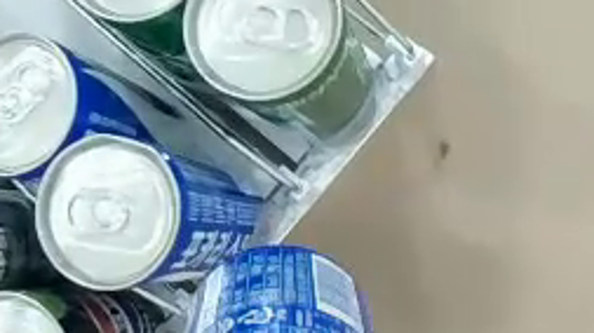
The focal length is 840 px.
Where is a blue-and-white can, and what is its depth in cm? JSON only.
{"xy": [27, 97], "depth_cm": 28.3}
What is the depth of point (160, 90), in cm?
41.6
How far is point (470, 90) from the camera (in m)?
0.39
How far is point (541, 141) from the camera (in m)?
0.39
